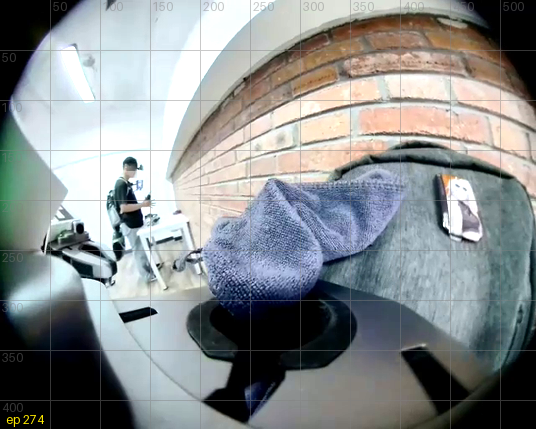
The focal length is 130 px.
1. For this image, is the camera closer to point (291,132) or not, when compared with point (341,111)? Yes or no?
no
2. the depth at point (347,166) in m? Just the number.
0.138
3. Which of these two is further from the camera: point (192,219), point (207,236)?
point (192,219)
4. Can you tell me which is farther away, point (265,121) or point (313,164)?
point (265,121)
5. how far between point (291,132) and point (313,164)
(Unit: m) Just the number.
0.090
